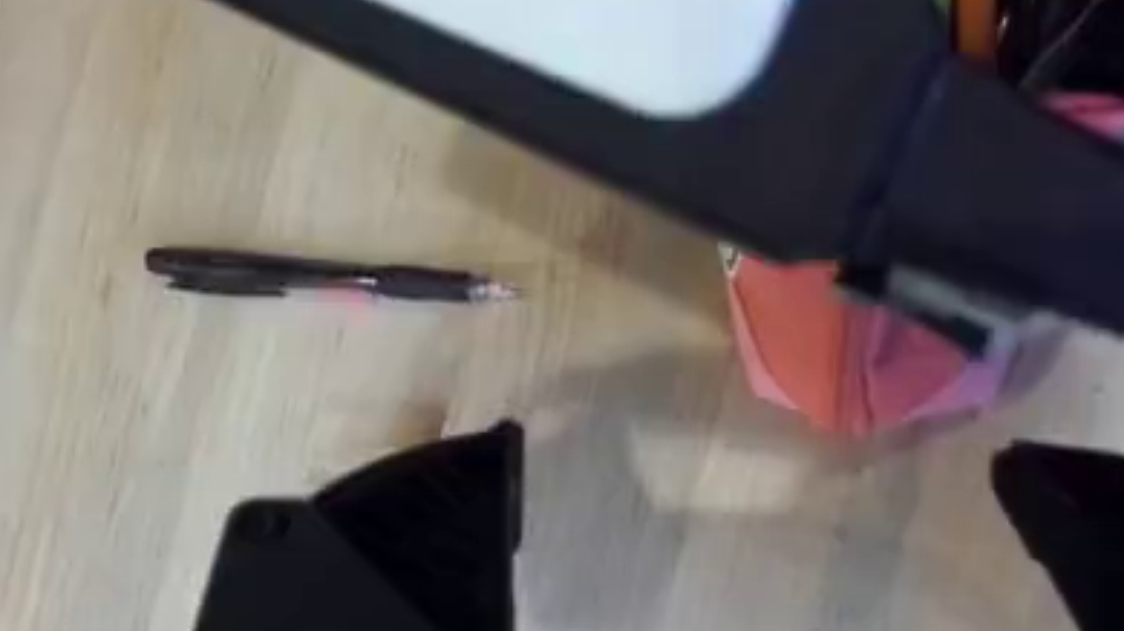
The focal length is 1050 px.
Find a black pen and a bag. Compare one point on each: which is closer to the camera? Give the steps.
Black pen: at (332, 280), depth ≈ 37.8 cm
Bag: at (851, 350), depth ≈ 28.5 cm
Compare the depths: 28.5 < 37.8
Closer to the camera: bag
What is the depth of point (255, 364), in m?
0.390
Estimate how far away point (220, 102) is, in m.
0.401
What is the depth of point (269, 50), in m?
0.397
